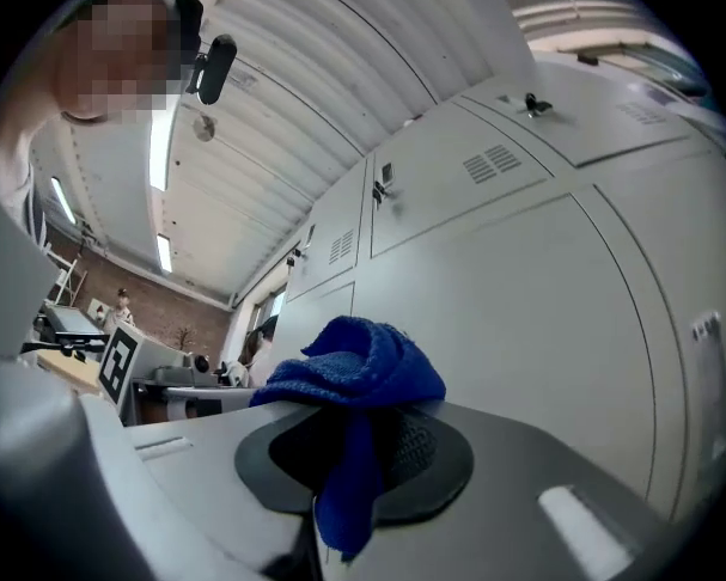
- Checking: how far is the spot at (451,344) from my camera right now?
- 0.15 m.
- depth from camera for the spot at (334,148)
- 1.30 m.
- Measure how far the spot at (451,344) and the spot at (236,236) are from each other.
- 2.91 m.
